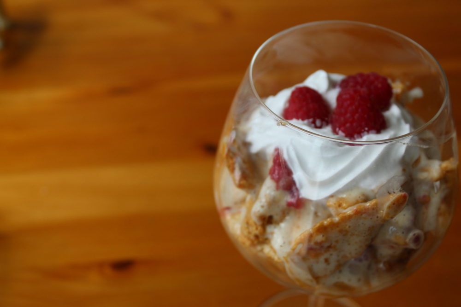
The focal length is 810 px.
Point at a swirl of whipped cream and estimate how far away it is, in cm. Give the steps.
Position in the image: (326, 154)
Edge pixels: (247, 125), (402, 163)
Size in pixels = sqrt((402 - 247)^2 + (163 - 125)^2) = 160 px
Physical size: about 5.3 cm
Depth = focal length * physical size / size in pixels = 810 * 5.3 / 160 = 26.8 cm
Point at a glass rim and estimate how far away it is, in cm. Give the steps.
Position in the image: (339, 140)
Edge pixels: (248, 71), (447, 95)
Size in pixels = sqrt((447 - 248)^2 + (95 - 71)^2) = 200 px
Physical size: about 6.7 cm
Depth = focal length * physical size / size in pixels = 810 * 6.7 / 200 = 27.1 cm
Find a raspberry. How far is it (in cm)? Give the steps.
Position in the image: (285, 179)
Edge pixels: (274, 150), (298, 208)
Size in pixels = sqrt((298 - 274)^2 + (208 - 150)^2) = 63 px
Physical size: about 2.1 cm
Depth = focal length * physical size / size in pixels = 810 * 2.1 / 63 = 27.0 cm
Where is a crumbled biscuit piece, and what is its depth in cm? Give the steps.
Position in the image: (345, 235)
Edge pixels: (295, 260), (407, 194)
Size in pixels = sqrt((407 - 295)^2 + (260 - 194)^2) = 130 px
Physical size: about 4.3 cm
Depth = focal length * physical size / size in pixels = 810 * 4.3 / 130 = 26.8 cm
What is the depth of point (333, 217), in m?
0.269
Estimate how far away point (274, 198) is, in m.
0.276
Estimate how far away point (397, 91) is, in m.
0.317
